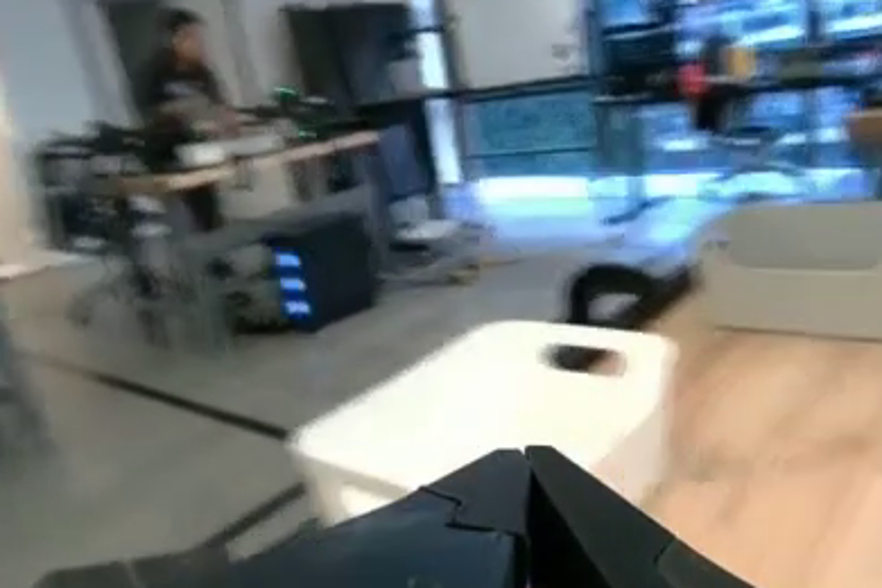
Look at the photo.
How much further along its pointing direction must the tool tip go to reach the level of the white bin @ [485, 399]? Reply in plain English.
Moving straight along its axis, the tool tip reaches the level of the white bin @ [485, 399] after 370 mm.
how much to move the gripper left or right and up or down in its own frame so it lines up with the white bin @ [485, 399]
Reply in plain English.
To line the gripper up with the white bin @ [485, 399] in its own frame, it should move 12 mm right and 147 mm down.
